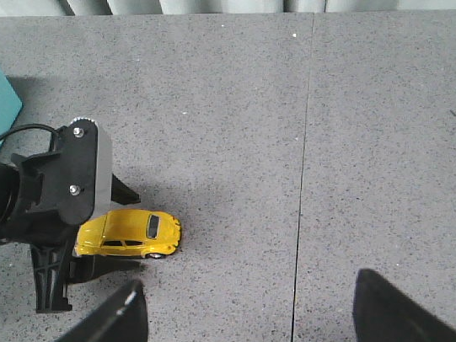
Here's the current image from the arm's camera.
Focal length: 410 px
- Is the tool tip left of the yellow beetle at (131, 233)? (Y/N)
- N.
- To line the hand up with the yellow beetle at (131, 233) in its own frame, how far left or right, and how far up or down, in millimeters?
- Left by 116 millimetres, down by 109 millimetres.
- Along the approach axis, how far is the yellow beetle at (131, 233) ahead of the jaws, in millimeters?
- Approximately 266 millimetres.
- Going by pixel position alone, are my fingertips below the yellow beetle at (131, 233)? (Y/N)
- Y.
